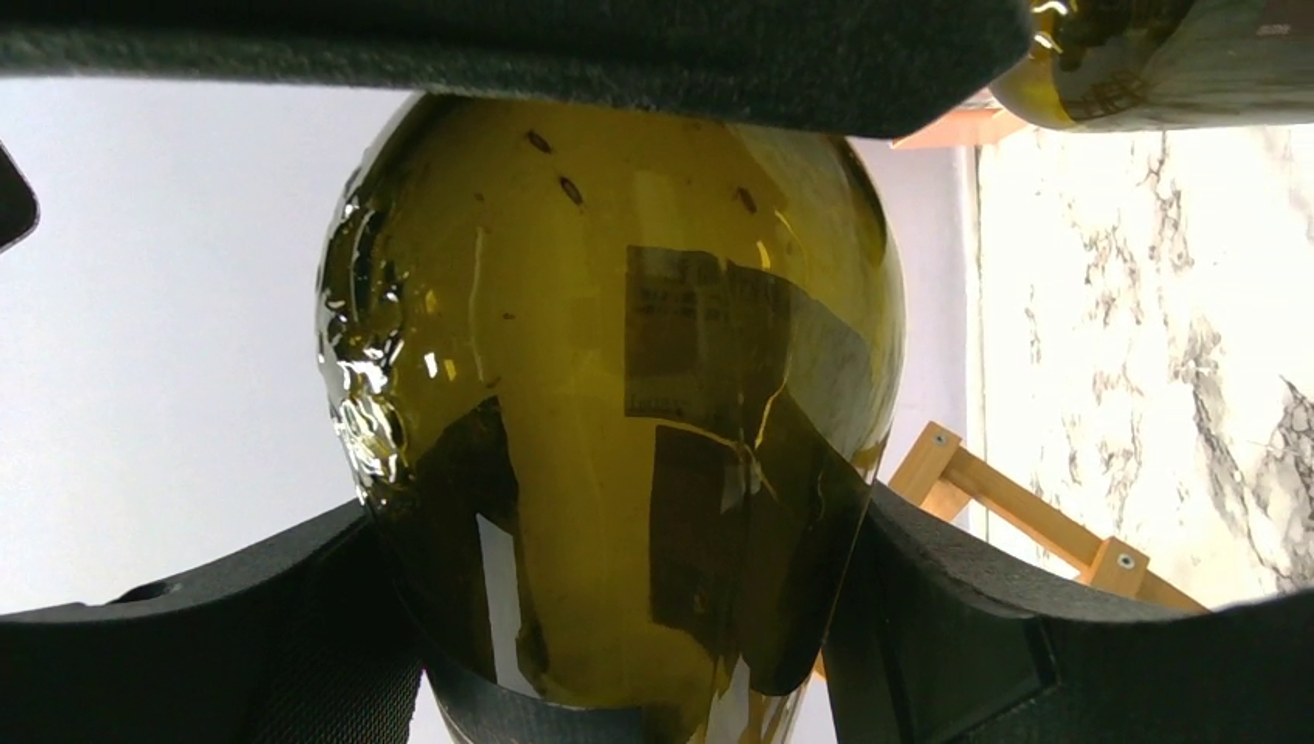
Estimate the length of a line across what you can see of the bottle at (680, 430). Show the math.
Actual size ≈ 6.7 cm
Opposite edges: (327, 385), (879, 456)
Size in pixels = sqrt((879 - 327)^2 + (456 - 385)^2) = 557 px
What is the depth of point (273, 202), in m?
0.587
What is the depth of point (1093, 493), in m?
0.479
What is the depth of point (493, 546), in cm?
7.1
